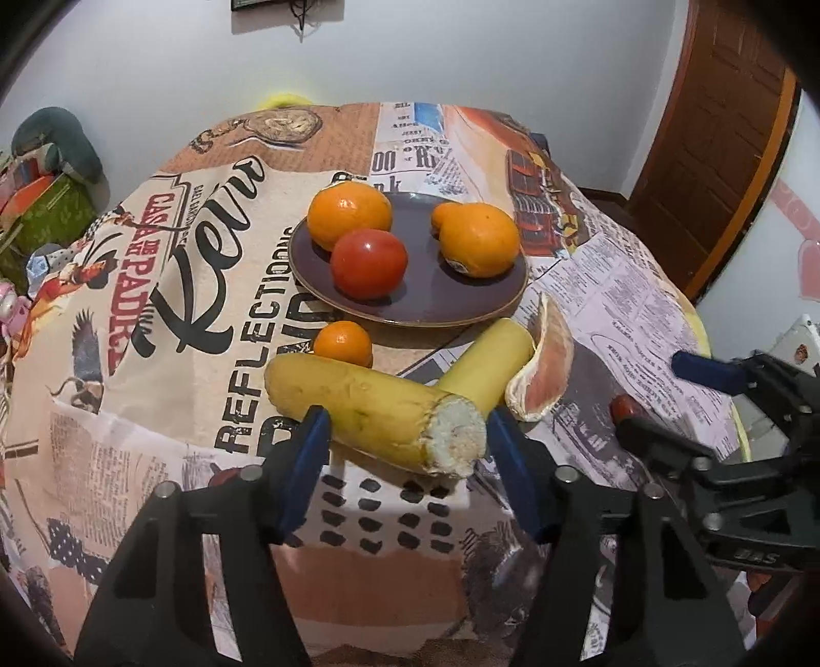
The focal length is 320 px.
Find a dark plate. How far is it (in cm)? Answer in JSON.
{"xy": [461, 303], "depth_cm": 21.9}
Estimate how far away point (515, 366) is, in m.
0.168
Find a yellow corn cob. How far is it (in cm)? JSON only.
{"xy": [373, 410], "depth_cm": 11.1}
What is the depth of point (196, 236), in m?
0.223
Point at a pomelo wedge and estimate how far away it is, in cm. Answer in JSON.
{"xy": [546, 367], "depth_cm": 16.1}
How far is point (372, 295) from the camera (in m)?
0.199
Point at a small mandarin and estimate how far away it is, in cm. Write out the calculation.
Pixel: (343, 344)
Edge pixels: (318, 334), (372, 348)
Span in the image = sqrt((372 - 318)**2 + (348 - 334)**2) = 56 px
Real span ~ 3.1 cm
Depth = focal length * real span / span in the image = 320 * 3.1 / 56 = 17.7 cm
